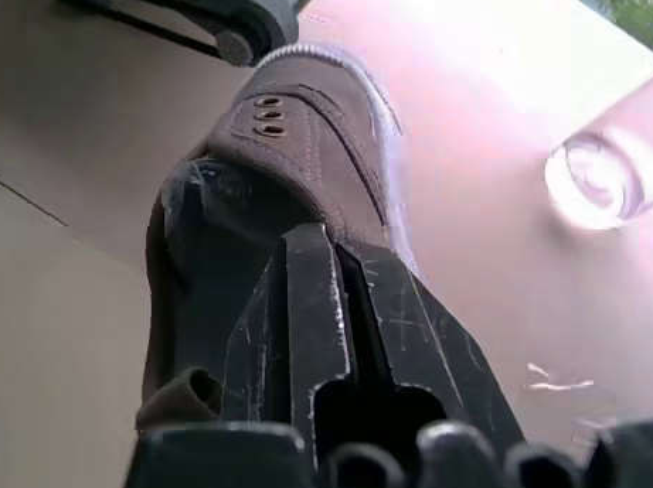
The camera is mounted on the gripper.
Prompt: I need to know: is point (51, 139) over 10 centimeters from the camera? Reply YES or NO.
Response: YES

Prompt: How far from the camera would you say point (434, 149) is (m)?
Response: 0.410 meters

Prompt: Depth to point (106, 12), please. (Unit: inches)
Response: 12.1 inches

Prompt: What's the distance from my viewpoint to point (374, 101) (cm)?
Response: 16.9 centimeters

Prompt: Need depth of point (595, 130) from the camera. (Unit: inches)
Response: 16.4 inches

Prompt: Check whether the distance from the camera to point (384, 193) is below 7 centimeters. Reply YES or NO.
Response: NO

